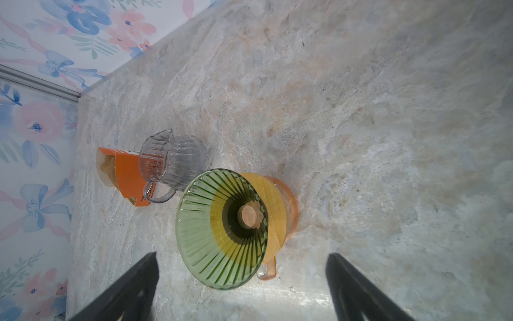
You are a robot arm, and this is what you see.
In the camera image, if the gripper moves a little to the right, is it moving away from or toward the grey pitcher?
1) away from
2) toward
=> 1
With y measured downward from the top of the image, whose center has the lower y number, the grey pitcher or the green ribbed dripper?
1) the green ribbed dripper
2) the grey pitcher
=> 2
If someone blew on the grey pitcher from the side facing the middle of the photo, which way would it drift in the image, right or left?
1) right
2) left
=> 2
